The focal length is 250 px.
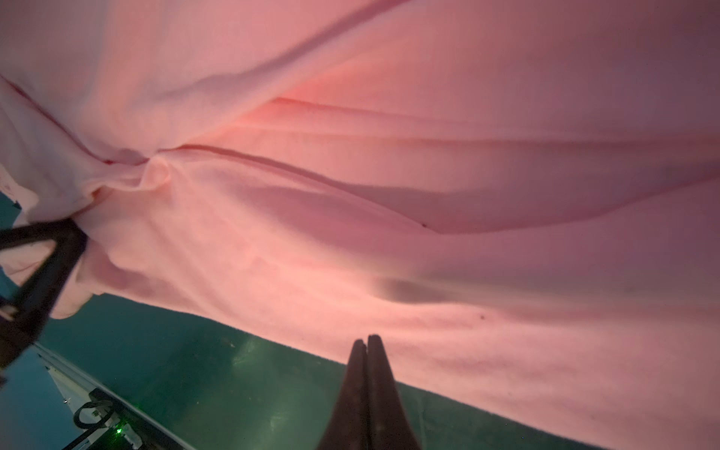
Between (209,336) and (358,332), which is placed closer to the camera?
(358,332)

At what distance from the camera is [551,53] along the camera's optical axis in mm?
69

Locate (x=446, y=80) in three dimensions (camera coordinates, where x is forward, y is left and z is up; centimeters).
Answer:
(8.1, -2.8, 4.0)

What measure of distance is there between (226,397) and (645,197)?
29.0cm

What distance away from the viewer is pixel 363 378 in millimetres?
73

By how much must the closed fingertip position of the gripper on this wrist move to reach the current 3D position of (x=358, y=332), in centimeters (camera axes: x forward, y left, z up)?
(3.6, 0.0, -0.6)

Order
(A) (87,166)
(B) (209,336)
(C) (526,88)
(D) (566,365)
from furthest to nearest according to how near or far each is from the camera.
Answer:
(B) (209,336) > (A) (87,166) > (D) (566,365) > (C) (526,88)

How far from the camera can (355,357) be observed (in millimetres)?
81

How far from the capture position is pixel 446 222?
9.6cm

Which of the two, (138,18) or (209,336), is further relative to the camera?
(209,336)

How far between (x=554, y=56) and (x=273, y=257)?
0.129 meters

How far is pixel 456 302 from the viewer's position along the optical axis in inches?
4.13

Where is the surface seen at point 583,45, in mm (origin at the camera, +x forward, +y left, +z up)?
(67, -59, 42)

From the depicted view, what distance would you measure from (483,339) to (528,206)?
56mm

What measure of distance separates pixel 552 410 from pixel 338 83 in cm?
14.7

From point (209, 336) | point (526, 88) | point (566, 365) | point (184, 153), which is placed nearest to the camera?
point (526, 88)

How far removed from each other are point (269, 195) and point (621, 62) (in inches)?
4.88

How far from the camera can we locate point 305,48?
0.089m

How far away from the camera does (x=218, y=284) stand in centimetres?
15.6

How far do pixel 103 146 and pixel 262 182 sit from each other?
122 millimetres

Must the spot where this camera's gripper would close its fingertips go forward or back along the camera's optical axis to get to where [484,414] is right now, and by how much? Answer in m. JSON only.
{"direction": "forward", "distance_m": 0.024}

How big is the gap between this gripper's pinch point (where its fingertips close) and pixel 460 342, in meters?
0.047

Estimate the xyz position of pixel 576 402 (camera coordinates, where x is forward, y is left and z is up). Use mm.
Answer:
(97, -83, -67)

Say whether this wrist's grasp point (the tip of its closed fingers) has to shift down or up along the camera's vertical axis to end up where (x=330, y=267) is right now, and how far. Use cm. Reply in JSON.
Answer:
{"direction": "up", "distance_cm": 2.8}

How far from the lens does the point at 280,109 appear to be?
10.2cm

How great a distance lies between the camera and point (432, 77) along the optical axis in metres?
0.082

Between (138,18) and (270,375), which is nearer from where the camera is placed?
(138,18)
